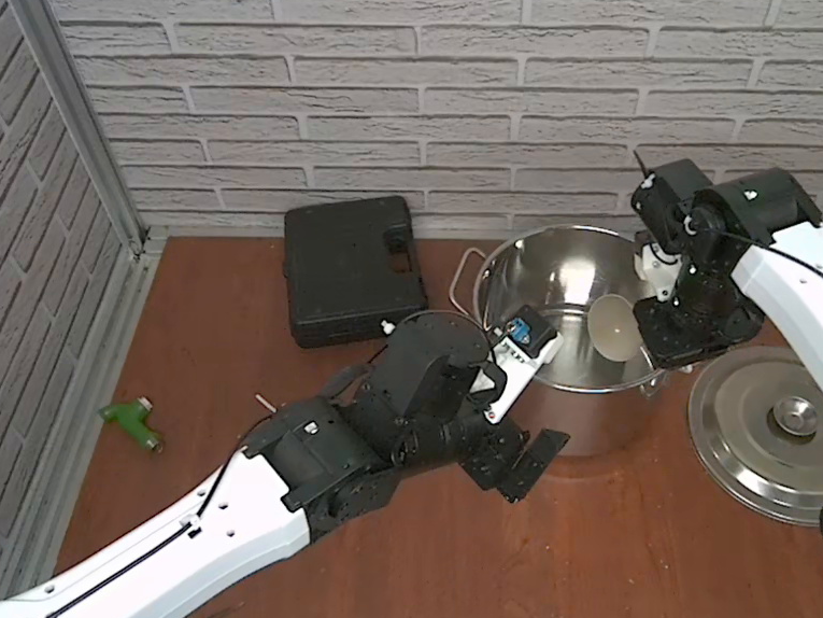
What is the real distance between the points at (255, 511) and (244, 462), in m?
0.037
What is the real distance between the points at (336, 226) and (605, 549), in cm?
60.9
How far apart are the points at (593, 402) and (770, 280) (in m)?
0.427
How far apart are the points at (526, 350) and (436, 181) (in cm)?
63.9
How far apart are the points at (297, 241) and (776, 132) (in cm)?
71.9
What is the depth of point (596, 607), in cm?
86.7
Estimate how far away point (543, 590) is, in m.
0.884
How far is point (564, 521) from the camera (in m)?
0.939
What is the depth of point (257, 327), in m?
1.117
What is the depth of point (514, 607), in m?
0.873
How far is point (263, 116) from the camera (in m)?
1.101
